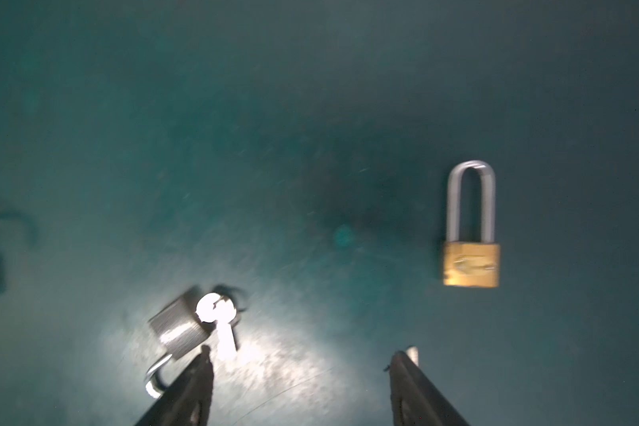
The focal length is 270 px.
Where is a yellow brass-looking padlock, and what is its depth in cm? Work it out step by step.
Location: (472, 259)
Edges: (446, 223), (494, 223)
Apparent size = 494 - 446 = 48 px
Actual size ~ 3.0 cm
Depth = focal length * actual size / apparent size = 270 * 3.0 / 48 = 16.9 cm
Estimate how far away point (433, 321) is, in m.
0.18
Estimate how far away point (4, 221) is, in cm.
19.2
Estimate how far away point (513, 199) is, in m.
0.17
